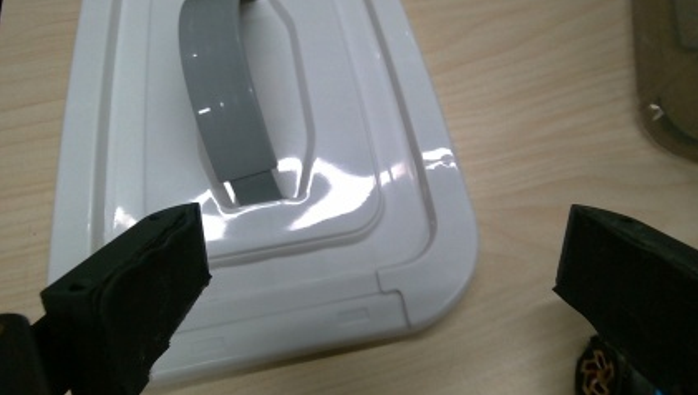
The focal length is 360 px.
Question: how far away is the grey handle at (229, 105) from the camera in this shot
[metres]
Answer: 0.131 m

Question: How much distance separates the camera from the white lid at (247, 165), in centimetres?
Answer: 13.8 cm

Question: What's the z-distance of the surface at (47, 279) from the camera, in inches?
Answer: 5.6 in

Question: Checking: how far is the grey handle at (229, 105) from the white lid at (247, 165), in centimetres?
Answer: 2.3 cm

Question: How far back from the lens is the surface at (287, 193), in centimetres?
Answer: 15.9 cm

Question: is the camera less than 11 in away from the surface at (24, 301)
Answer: yes

